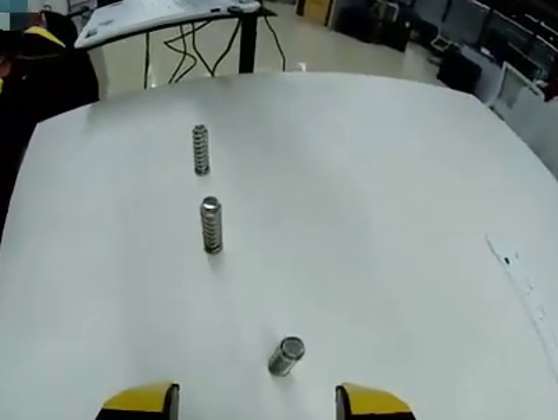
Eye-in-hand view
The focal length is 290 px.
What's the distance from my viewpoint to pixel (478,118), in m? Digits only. 0.645
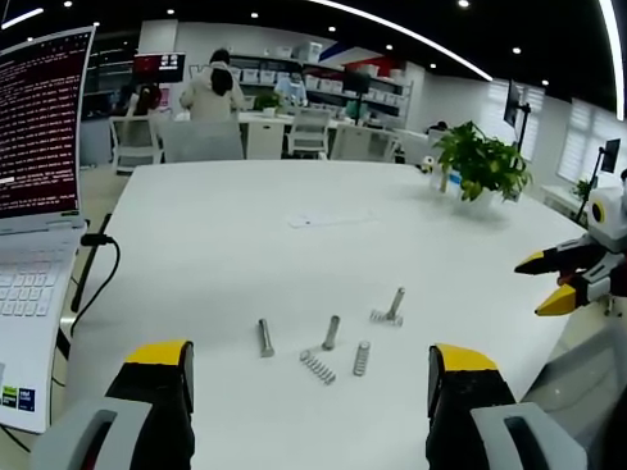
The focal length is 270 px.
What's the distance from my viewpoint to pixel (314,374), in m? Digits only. 0.304
